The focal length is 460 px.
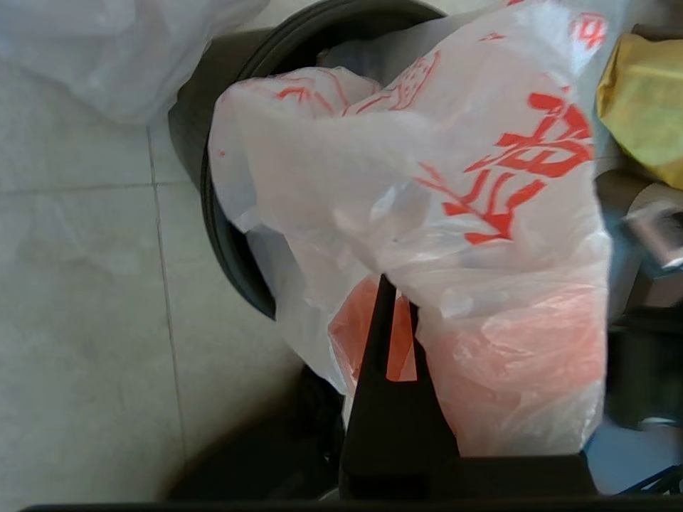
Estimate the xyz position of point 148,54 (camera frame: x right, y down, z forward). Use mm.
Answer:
(-138, -145, 347)

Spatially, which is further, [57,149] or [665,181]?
[665,181]

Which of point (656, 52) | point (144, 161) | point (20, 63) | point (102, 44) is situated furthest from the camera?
point (656, 52)

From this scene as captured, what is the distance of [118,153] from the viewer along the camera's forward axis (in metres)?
0.517

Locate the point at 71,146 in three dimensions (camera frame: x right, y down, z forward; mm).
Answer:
(-272, -111, 495)

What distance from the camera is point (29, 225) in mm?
501

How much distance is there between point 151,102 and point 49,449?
46.2cm

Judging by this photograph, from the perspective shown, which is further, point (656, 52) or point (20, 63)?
point (656, 52)

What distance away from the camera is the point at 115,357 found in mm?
591

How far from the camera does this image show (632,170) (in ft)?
2.938

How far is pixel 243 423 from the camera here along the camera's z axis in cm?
71.1

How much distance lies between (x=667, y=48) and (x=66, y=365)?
97.4 centimetres

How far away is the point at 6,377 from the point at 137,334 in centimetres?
13.4

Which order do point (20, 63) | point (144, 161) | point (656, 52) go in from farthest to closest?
1. point (656, 52)
2. point (144, 161)
3. point (20, 63)

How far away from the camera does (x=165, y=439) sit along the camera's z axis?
662mm

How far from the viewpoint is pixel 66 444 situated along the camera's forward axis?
0.601 m

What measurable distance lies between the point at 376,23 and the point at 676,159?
2.342 ft

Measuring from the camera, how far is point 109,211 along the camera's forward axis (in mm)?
531

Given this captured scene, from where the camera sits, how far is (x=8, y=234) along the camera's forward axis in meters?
0.495

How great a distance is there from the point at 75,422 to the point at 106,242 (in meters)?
0.236

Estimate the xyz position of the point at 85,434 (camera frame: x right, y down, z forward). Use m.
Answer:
(-0.321, 0.226, 0.608)

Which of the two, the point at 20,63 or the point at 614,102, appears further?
the point at 614,102

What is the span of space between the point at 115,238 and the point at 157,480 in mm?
367
